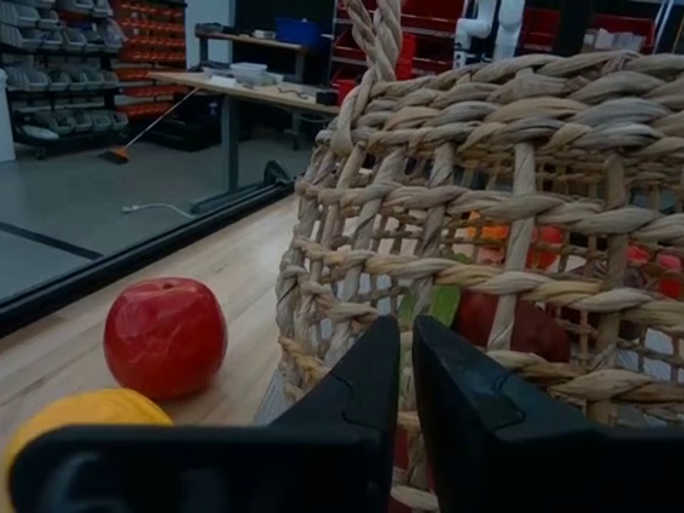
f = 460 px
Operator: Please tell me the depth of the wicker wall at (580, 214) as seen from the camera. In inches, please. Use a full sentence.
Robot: The camera is separated from the wicker wall at (580, 214) by 3.9 in.
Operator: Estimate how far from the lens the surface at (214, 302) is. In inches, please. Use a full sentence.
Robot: Seen from the camera, the surface at (214, 302) lies at a depth of 12.9 in.
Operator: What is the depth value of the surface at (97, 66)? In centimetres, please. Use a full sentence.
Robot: The surface at (97, 66) appears at a camera distance of 350.7 cm.
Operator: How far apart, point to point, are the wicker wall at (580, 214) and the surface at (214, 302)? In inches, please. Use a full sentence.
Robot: The Euclidean distance from the wicker wall at (580, 214) to the surface at (214, 302) measures 10.7 in.
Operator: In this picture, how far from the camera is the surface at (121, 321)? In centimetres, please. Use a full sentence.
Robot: The estimated depth of the surface at (121, 321) from the camera is 30.9 cm.
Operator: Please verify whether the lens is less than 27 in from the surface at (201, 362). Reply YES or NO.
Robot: YES.
